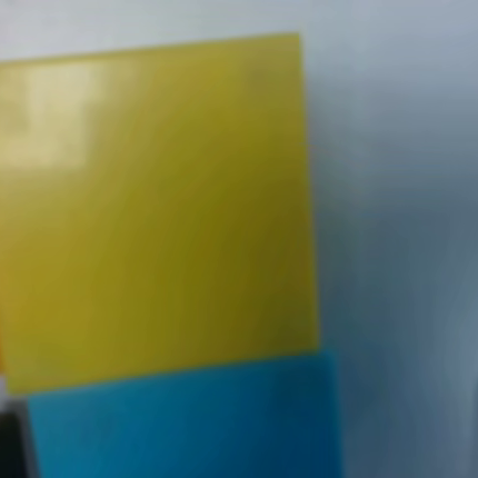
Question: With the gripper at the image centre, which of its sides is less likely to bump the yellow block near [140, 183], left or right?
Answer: right

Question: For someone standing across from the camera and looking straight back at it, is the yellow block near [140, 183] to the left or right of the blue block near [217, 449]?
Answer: right

